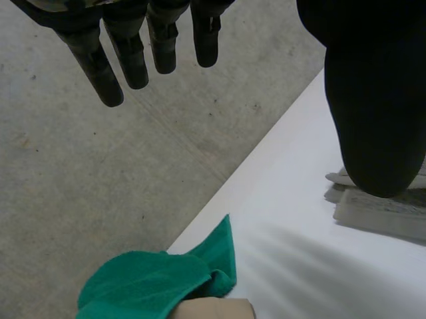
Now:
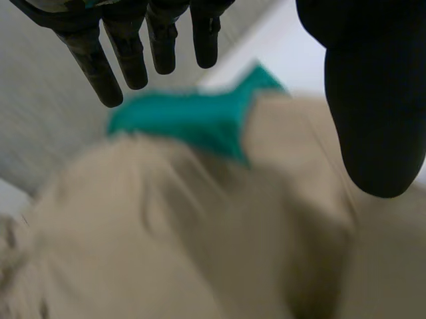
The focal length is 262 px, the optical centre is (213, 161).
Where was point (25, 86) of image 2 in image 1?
[35, 246]
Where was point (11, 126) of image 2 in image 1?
[19, 283]
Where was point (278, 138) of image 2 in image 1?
out of view
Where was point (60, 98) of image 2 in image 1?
[63, 252]
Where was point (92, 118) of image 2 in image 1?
[91, 267]
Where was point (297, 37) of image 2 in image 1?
[261, 198]
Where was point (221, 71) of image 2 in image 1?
[207, 215]
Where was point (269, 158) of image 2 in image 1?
out of view
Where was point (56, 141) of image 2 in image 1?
[57, 292]
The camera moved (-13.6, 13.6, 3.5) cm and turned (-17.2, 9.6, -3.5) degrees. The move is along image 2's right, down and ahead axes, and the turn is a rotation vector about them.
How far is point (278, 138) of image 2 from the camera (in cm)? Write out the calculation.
Match in image 1: out of view, so can't triangulate
Depth: about 23.7 cm
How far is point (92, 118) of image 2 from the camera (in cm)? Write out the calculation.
Match in image 1: (91, 267)
Lens distortion: small
Corrected for the turn = (91, 267) rotated by (17.2, -9.6, 3.5) degrees = (39, 180)
Disparity in y = 180 - 118 = 62 px
Pixels from centre = 180 - 161 = 19 px
Depth = (focal length * move down - pixels from centre * move ahead) / disparity = (262 * 13.6 - 19 * 3.5) / 62 = (3563.2 - 66.5) / 62 = 3496.7 / 62 = 56.4 cm
